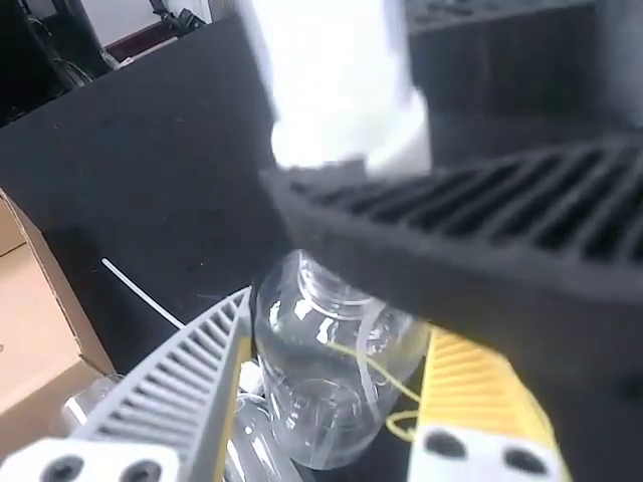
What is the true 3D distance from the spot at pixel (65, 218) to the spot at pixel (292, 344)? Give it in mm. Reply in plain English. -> Around 330mm, point to point.
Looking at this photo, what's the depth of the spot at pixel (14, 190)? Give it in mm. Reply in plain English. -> 405mm, roughly.
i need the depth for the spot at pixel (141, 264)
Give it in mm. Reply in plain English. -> Approximately 340mm.
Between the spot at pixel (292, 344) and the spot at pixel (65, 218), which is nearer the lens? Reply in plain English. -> That would be the spot at pixel (292, 344).
